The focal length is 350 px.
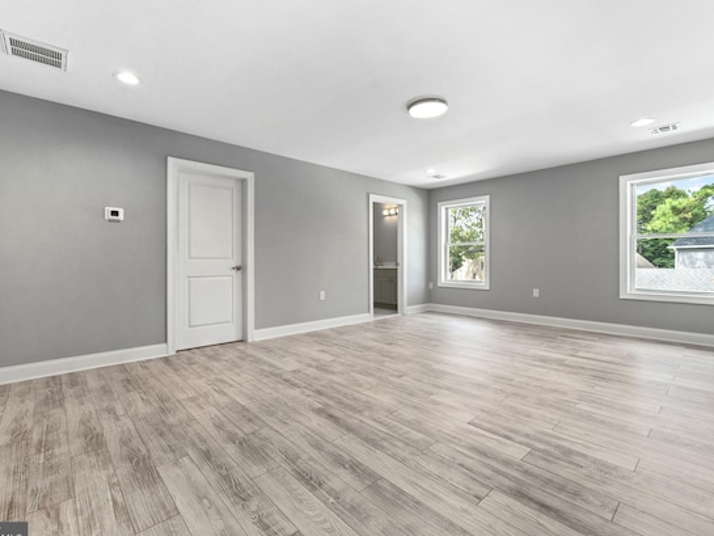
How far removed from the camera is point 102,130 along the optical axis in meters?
3.41

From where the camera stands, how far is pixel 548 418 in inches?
88.0

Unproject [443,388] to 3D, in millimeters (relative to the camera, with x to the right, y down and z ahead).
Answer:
(696, 969, 2779)

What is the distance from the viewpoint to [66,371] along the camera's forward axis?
319 centimetres

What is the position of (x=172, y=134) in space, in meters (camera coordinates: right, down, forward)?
(-2.04, -1.48, 3.86)

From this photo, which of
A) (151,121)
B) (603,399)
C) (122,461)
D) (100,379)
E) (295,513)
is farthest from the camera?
(151,121)

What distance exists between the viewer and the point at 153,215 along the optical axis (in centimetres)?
371

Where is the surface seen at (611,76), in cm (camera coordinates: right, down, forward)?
(201, -151, 276)

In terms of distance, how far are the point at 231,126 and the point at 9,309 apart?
103 inches

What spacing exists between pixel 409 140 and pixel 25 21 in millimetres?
3388

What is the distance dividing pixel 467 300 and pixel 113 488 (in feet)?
19.6

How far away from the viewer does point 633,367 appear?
10.8 feet

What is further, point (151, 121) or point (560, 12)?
point (151, 121)

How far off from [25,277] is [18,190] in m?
0.75

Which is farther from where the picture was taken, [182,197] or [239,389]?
[182,197]

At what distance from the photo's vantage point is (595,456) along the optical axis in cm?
180

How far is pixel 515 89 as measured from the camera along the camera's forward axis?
296cm

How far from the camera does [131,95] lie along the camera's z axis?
10.0ft

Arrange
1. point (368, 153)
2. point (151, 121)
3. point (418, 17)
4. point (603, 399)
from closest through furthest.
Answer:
point (418, 17) → point (603, 399) → point (151, 121) → point (368, 153)

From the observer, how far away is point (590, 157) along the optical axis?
496 centimetres

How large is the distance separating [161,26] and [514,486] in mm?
3203

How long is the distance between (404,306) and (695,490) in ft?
17.0

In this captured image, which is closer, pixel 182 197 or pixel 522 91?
pixel 522 91
